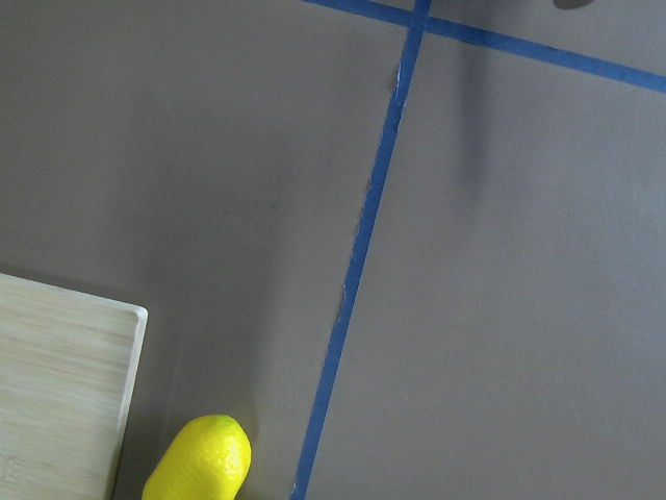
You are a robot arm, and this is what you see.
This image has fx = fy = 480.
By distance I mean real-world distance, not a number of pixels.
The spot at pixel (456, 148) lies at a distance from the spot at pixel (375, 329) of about 13.4 centimetres.
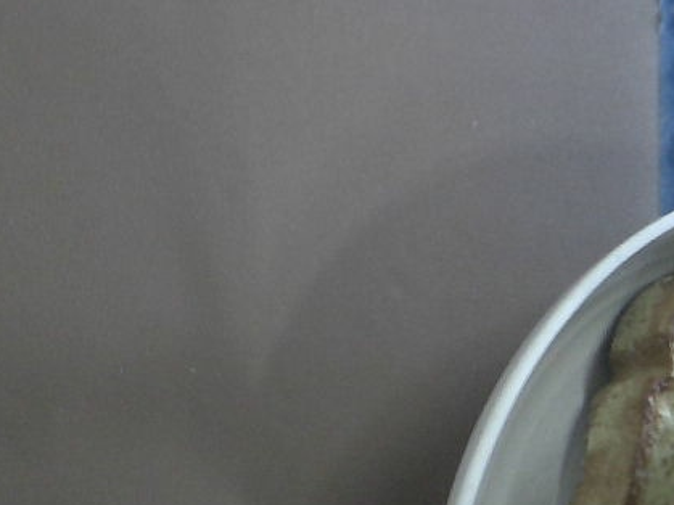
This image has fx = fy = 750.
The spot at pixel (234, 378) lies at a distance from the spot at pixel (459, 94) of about 9.8 centimetres.
